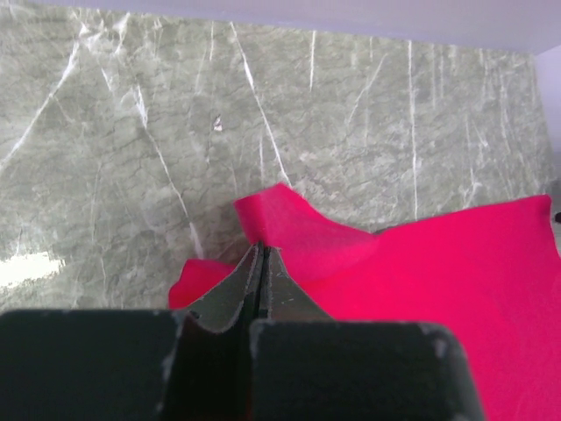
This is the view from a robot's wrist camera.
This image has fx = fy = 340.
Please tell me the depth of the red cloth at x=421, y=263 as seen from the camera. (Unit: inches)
15.1 in from the camera.
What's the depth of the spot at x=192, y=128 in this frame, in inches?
Roughly 10.7 in from the viewpoint.
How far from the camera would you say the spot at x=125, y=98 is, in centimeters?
Somewhere near 25.0 cm.
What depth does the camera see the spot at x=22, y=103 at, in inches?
Maybe 8.6 in.
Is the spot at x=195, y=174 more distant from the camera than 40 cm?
No.
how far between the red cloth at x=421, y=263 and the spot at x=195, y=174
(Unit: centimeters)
Approximately 26.8 cm.
